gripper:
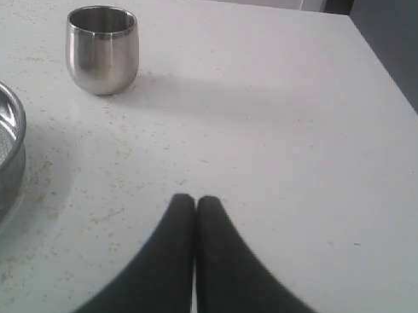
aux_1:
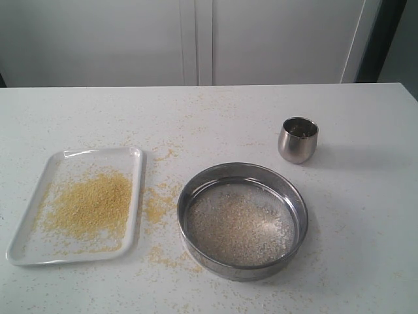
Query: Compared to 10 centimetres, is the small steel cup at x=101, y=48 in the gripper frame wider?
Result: No.
